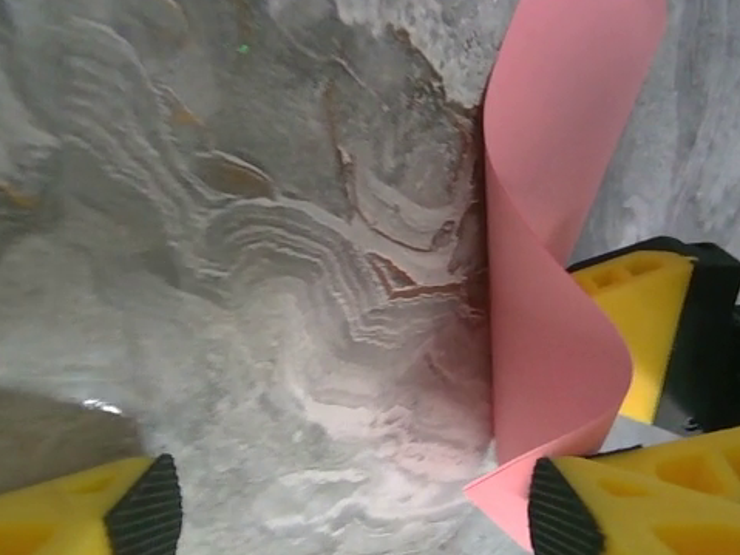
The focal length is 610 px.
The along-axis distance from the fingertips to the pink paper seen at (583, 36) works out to 113 millimetres.
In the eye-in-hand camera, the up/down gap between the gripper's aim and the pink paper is 56 millimetres up.
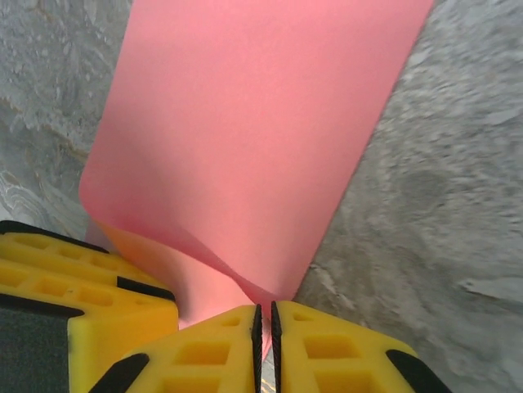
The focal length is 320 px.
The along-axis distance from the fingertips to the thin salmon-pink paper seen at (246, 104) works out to 32 millimetres.
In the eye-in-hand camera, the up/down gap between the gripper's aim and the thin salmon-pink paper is 56 millimetres up.
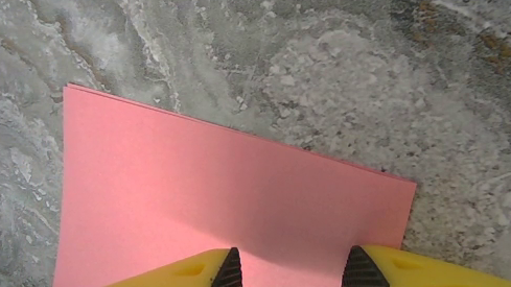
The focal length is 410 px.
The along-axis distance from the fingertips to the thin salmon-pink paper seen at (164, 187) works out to 18 millimetres.
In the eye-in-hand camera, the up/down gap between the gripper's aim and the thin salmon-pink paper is 8 millimetres up.
